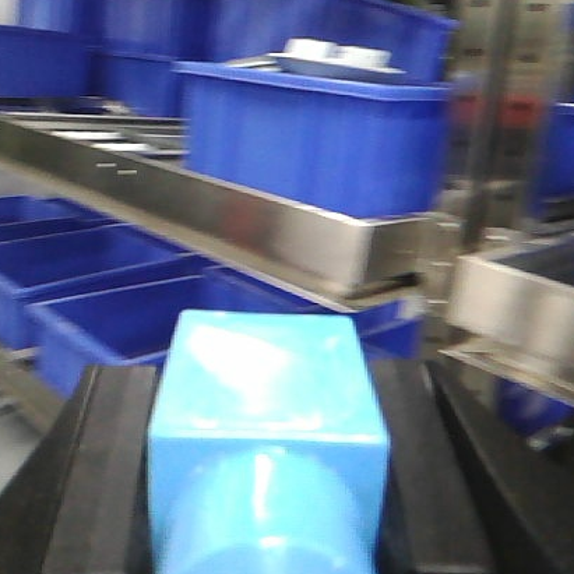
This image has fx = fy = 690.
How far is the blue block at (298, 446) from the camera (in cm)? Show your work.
Real span ≈ 3.2 cm
Edge pixels: (147, 446), (390, 446)
Apparent span = 390 − 147 = 243 px
Depth = focal length × real span / apparent span = 690 × 3.2 / 243 = 9.1 cm
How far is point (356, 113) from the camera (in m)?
0.799
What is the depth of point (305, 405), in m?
0.097
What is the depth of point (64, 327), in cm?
144.0
